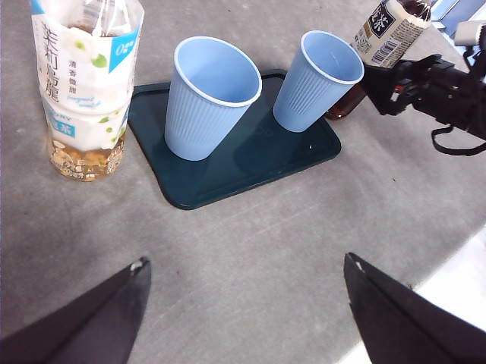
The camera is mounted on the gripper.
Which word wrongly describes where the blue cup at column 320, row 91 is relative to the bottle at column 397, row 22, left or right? right
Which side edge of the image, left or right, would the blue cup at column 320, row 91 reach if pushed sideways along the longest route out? left
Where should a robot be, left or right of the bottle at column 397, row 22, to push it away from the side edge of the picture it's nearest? right
